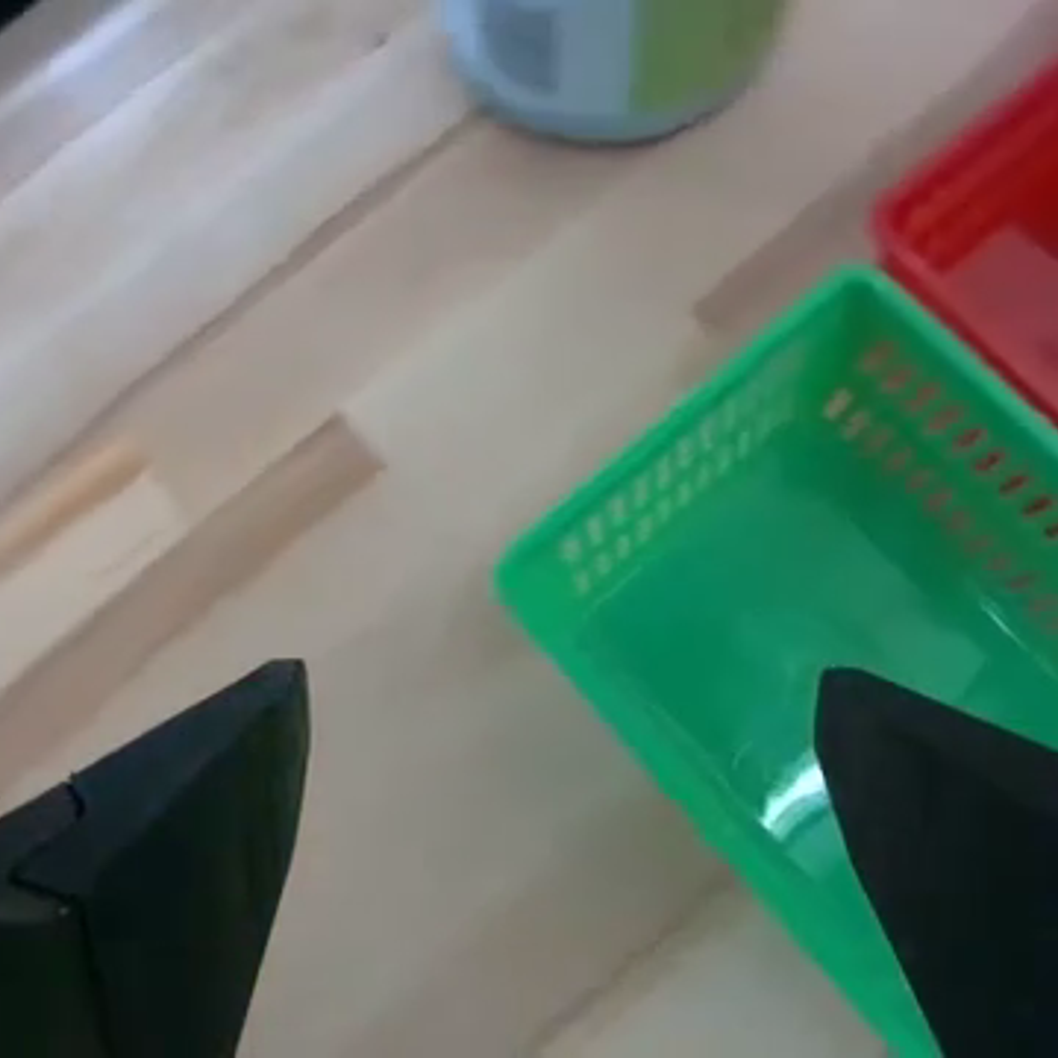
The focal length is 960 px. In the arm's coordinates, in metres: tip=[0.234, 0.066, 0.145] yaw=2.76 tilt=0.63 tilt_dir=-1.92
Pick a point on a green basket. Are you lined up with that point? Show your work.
Green basket: at (853, 515)
Spot straight below the gripper: (533, 764)
Gap right in the image ≈ 0.087 m
Gap up in the image ≈ 0.065 m
Image right, in the arm's axes = (cos(yaw), sin(yaw)) = (cos(2.76), sin(2.76)) = (-0.928, 0.372)
Image up, in the arm's axes = (-sin(yaw), cos(yaw)) = (-0.372, -0.928)
Move = gap right × image right + gap up × image up = 0.087 × (-0.928, 0.372) + 0.065 × (-0.372, -0.928) = (-0.105, -0.028) m
Target = tip + move = (0.234, 0.066) + (-0.105, -0.028) = (0.129, 0.038) m
Distance to move = √((-0.105)² + (-0.028)²) = 0.109 m
Lined up (within 0.02 m)? 0.109 ≥ 0.02, so no
